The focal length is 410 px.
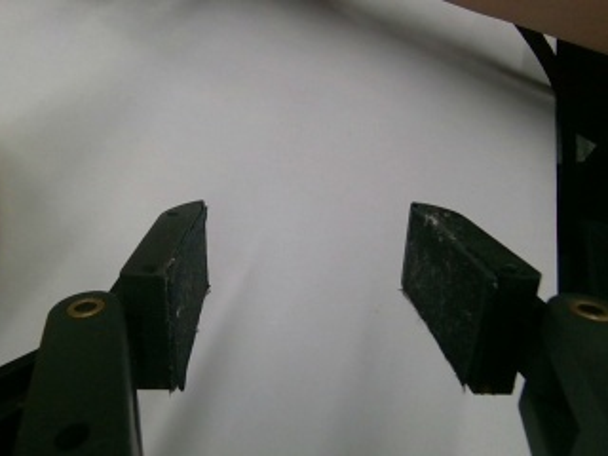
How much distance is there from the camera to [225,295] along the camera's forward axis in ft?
0.565

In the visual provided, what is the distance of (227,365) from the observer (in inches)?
6.22

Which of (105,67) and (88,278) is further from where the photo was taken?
(105,67)

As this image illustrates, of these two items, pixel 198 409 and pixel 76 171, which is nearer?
pixel 198 409

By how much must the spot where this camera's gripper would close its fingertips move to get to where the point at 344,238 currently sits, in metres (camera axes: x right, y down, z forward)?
(0.021, 0.003, 0.098)

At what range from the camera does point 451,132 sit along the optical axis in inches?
11.16

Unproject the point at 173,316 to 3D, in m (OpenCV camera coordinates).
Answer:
(-0.025, 0.017, 0.076)

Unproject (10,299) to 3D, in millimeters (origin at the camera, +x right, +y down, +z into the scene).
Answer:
(-108, 26, 141)

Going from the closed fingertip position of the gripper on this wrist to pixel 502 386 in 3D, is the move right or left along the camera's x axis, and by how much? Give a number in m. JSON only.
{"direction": "right", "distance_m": 0.038}

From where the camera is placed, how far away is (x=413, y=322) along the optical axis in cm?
19.9

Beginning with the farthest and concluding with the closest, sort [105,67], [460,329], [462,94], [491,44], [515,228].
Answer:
[491,44] → [462,94] → [515,228] → [105,67] → [460,329]

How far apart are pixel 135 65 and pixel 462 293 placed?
21.0cm

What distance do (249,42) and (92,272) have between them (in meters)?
0.177

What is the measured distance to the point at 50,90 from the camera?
0.192m

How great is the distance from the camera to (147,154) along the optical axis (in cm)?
19.3

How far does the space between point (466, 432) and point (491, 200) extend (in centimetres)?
14.1

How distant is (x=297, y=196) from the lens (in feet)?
0.697

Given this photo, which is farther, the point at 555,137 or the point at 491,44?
the point at 491,44

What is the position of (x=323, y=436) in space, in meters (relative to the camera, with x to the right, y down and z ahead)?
(0.007, 0.080, 0.158)

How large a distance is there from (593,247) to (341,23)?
0.224m

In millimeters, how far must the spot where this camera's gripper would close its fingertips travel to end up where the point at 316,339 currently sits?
80

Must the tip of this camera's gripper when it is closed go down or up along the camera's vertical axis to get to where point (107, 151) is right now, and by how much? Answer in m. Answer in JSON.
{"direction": "up", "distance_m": 0.038}

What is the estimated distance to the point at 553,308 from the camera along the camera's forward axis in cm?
7.2

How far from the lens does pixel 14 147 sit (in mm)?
171

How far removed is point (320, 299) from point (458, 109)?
0.189 meters

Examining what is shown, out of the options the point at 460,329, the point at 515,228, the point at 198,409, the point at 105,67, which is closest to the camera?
the point at 460,329
